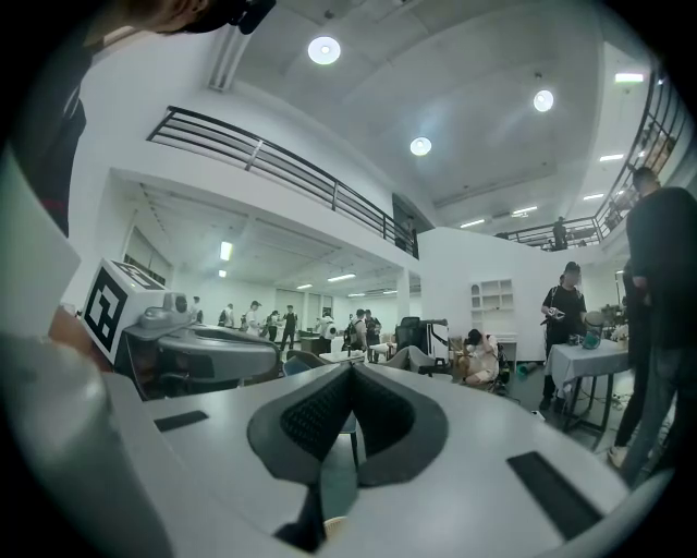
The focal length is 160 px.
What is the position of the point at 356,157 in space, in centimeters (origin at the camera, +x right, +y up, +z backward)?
(10.9, 316.6, -364.0)

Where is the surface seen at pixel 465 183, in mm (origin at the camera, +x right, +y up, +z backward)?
(4340, 3738, -5041)

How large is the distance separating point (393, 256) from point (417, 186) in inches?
151.82

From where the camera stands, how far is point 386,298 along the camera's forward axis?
248.45 inches

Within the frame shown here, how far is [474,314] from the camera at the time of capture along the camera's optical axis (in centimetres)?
331.3

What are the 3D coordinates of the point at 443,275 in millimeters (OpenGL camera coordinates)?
(2449, 155, -4083)

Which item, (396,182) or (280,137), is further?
(396,182)

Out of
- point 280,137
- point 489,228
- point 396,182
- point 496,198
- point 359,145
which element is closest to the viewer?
point 280,137

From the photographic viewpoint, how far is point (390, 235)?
173.87 inches

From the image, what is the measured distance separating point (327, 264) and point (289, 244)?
133.5 cm

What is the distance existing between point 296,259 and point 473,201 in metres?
7.520

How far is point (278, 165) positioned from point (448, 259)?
4401 mm

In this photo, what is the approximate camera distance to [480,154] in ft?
12.074

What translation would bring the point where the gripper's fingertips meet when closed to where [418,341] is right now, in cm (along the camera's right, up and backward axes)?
(113.7, -98.2, -249.8)

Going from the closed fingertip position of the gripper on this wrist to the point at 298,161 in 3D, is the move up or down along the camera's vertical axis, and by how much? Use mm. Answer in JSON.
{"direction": "up", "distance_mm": 2155}

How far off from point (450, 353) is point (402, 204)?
4.947 meters

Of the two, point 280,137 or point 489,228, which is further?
point 489,228

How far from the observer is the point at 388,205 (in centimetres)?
458.3

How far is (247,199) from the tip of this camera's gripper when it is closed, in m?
2.324

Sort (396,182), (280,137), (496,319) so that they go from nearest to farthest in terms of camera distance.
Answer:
1. (280,137)
2. (496,319)
3. (396,182)

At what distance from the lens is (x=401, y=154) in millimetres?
4082

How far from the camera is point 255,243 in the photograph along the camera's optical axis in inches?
127.00

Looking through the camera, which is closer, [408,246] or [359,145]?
[359,145]

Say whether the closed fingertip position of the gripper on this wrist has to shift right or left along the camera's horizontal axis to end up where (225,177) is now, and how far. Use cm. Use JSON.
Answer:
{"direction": "left", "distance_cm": 152.4}

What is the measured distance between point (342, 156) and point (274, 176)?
2.072 metres

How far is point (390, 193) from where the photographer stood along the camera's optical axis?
4.787 meters

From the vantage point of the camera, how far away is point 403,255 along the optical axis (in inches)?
159.86
